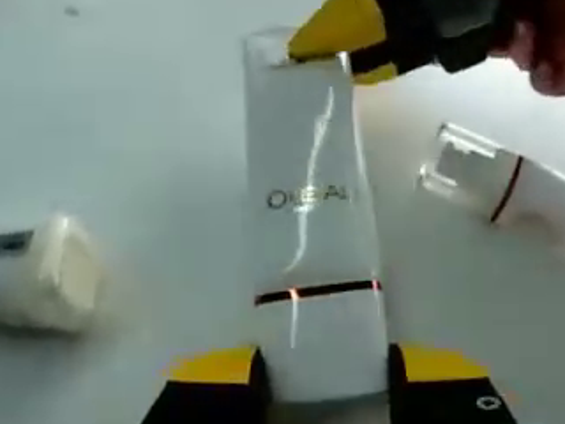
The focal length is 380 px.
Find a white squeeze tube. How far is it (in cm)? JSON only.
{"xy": [309, 218], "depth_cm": 12.3}
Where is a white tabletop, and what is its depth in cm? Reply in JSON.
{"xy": [22, 108], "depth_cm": 21.4}
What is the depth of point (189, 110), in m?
0.21
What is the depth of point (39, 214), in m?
0.15
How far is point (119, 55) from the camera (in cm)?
25.8
